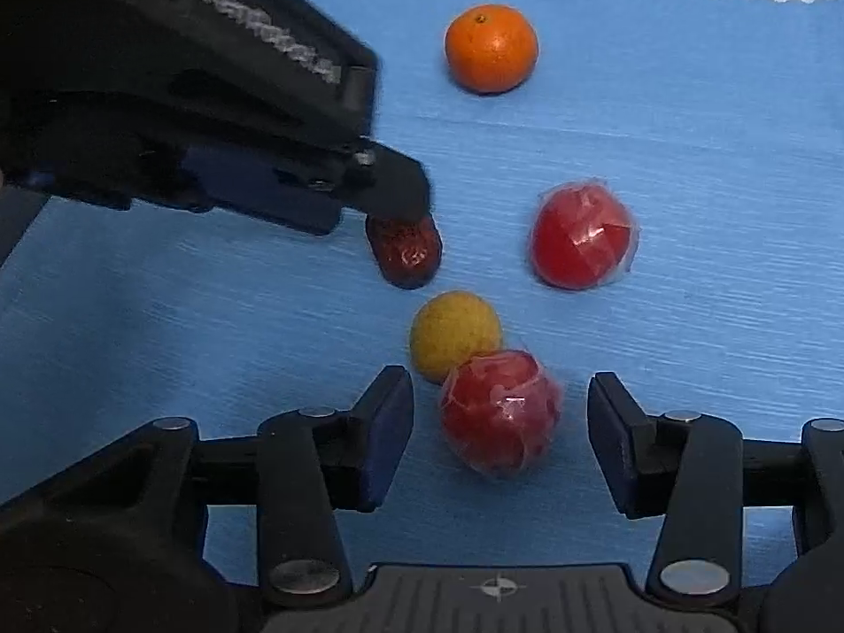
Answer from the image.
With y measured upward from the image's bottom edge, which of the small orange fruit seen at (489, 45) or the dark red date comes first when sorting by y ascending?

The dark red date.

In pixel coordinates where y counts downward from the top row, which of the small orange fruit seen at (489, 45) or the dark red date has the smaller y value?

The small orange fruit.

